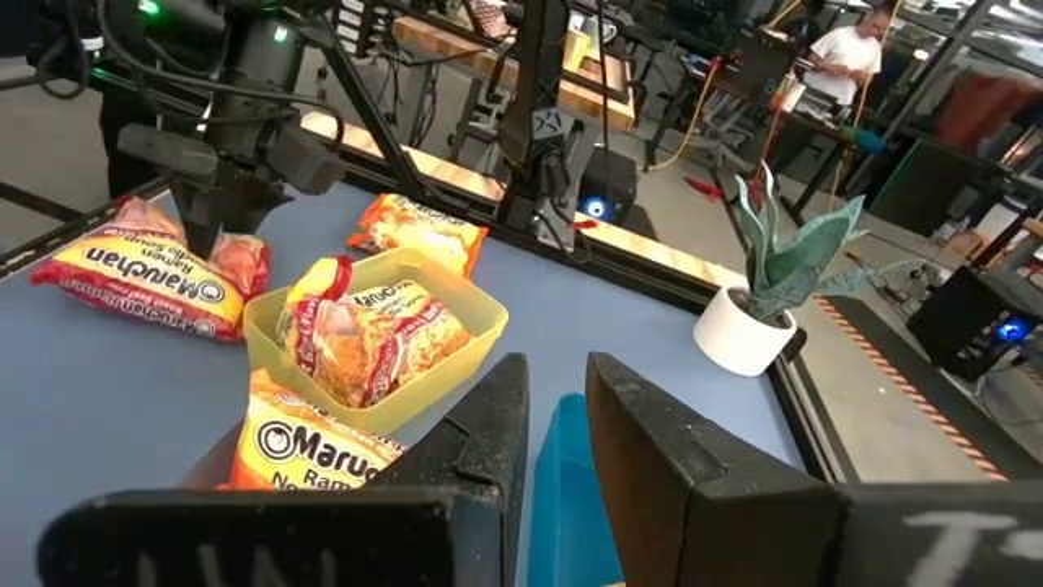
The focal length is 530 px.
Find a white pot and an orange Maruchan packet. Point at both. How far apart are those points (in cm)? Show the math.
White pot: at (740, 343), depth: about 62.0 cm
Orange Maruchan packet: at (400, 222), depth: about 59.6 cm
Difference across the image: about 41.7 cm
Depth difference = 62.0 - 59.6 = 2.4 cm
Straight-line distance = sqrt(difference across the image^2 + depth difference^2) = sqrt(41.7^2 + 2.4^2) = 41.8 cm
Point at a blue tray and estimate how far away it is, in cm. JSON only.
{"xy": [574, 561], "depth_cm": 37.2}
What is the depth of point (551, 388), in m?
0.508
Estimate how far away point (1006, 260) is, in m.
3.382
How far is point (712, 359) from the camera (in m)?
0.645
